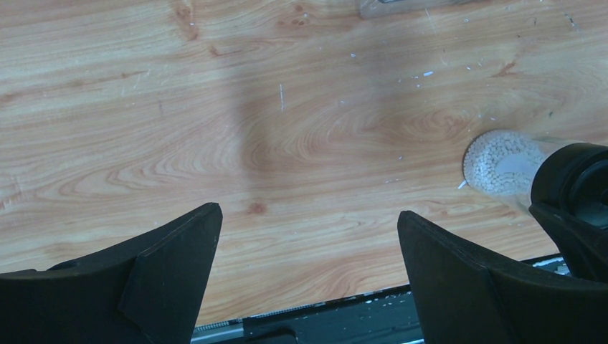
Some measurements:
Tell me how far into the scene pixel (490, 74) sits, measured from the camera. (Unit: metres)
about 0.280 metres
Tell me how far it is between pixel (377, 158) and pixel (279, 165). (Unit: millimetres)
about 91 millimetres
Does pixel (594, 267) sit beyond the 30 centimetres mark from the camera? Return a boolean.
false
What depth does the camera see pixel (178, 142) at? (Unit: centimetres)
about 27.0 centimetres
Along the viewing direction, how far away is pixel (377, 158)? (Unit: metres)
about 0.290 metres
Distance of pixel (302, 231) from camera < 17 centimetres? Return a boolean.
false
